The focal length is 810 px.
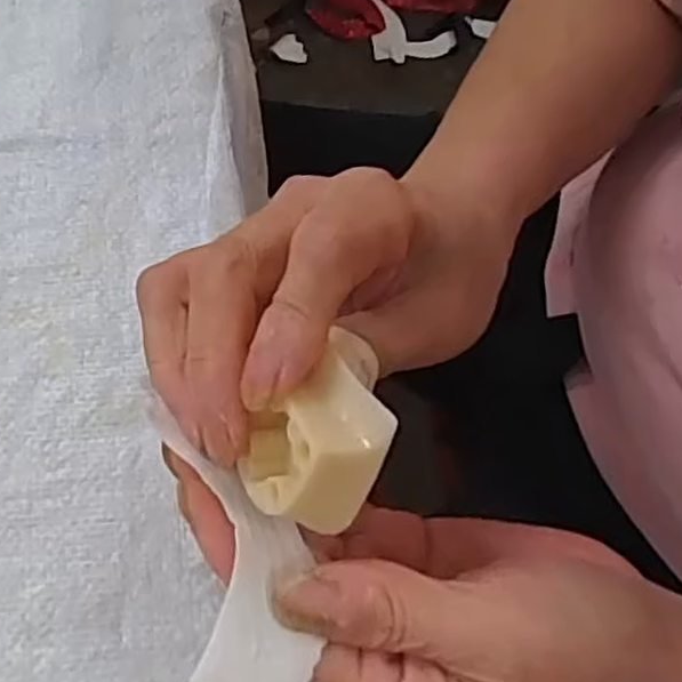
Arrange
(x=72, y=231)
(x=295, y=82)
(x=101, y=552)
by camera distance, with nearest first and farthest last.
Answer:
1. (x=101, y=552)
2. (x=72, y=231)
3. (x=295, y=82)

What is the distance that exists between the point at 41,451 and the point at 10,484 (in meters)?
0.016

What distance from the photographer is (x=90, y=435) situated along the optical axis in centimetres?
31.3

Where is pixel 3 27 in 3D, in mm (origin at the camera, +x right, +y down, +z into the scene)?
(-165, -152, 358)

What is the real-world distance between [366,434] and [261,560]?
0.146ft

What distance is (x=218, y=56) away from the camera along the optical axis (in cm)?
36.7

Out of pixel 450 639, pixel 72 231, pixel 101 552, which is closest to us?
pixel 450 639

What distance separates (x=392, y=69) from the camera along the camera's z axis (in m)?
1.211

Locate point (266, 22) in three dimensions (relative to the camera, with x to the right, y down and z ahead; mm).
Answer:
(-122, -516, 1240)

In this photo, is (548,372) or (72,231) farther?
(548,372)

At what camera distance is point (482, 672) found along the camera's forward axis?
205mm

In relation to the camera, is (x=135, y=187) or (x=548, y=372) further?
(x=548, y=372)

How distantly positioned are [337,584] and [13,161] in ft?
0.793

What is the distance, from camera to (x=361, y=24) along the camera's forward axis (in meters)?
1.214

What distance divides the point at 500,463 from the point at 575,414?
0.044 metres

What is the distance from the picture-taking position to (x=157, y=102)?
0.354 meters

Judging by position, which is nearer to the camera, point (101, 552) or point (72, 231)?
point (101, 552)

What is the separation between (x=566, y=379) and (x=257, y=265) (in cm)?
23.6

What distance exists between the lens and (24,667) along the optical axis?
291 millimetres

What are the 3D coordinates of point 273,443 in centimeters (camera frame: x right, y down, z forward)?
(-1.9, 2.5, 21.2)

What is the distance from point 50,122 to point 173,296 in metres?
0.171

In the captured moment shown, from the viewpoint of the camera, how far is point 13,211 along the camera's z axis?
33.5 cm

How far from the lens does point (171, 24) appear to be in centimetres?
36.5
